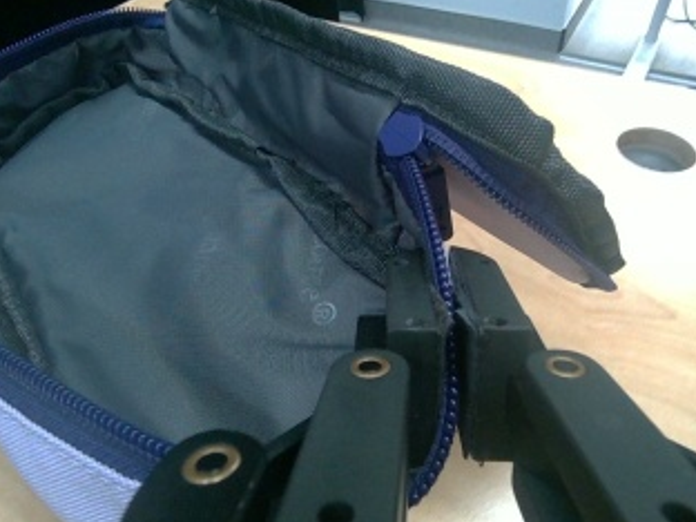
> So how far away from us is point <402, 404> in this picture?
2.4 in
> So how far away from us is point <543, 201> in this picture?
4.6 in
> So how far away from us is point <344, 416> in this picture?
2.4 in
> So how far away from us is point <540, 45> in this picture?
60.5 in
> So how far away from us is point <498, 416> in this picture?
3.0 in
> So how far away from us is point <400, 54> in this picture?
4.3 in
